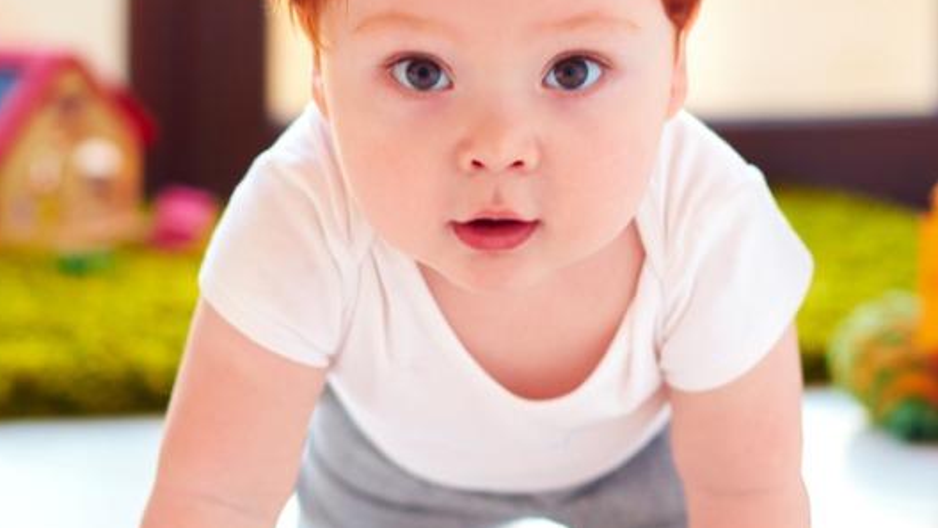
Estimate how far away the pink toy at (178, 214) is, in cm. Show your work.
Edges: (150, 217), (216, 217)
Real size ≈ 6.6 cm
Size in pixels = 216 - 150 = 66 px
Focal length ≈ 2130 px
Depth = focal length × real size / size in pixels = 2130 × 6.6 / 66 = 213.0 cm
